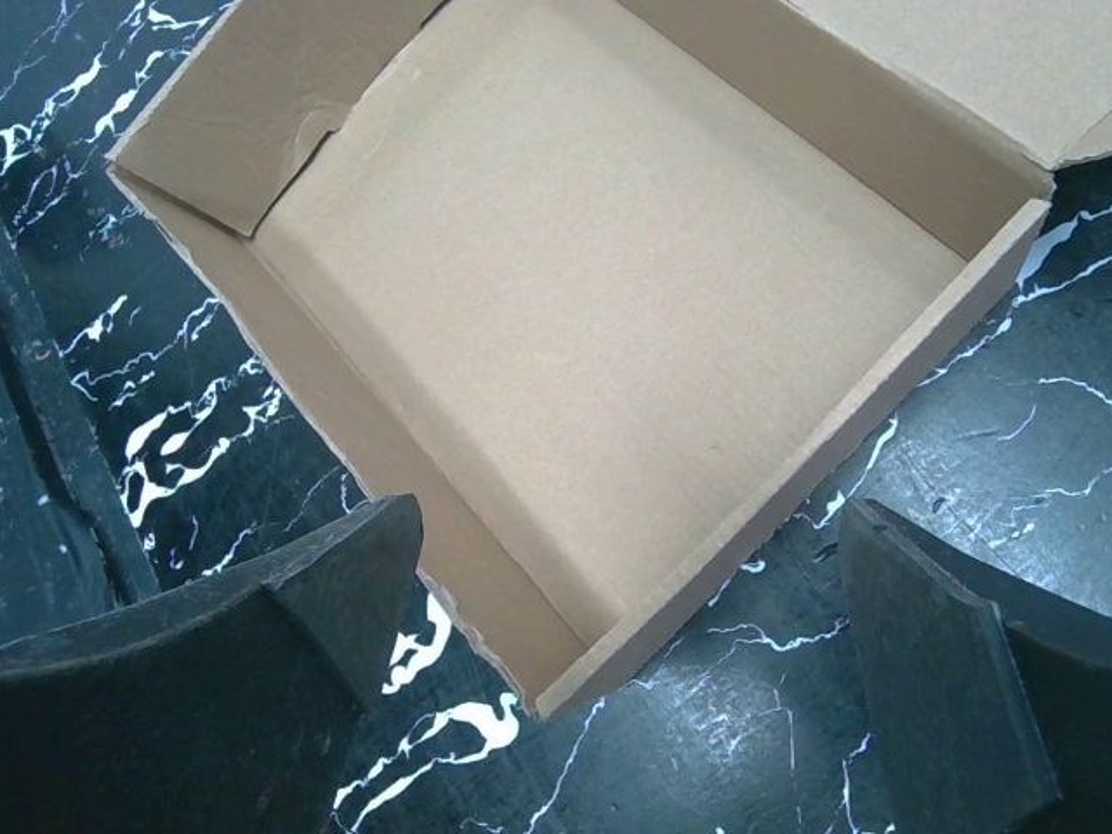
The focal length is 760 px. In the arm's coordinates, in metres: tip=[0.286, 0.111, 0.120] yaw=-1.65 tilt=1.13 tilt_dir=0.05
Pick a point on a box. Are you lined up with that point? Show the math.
Box: at (603, 238)
Spot straight below the gripper: (722, 549)
Error right in the picture ≈ -0.040 m
Error up in the picture ≈ 0.114 m
Picture right, in the arm's axes = (cos(yaw), sin(yaw)) = (cos(-1.65), sin(-1.65)) = (-0.079, -0.997)
Picture up, in the arm's axes = (-sin(yaw), cos(yaw)) = (0.997, -0.079)
Move = error right * picture right + error up * picture up = -0.040 * (-0.079, -0.997) + 0.114 * (0.997, -0.079) = (0.117, 0.031) m
Goal = tip + move = (0.286, 0.111) + (0.117, 0.031) = (0.403, 0.142) m
Distance to move = sqrt(0.117^2 + 0.031^2) = 0.121 m
Lined up (within 0.02 m)? 0.121 >= 0.02, so no
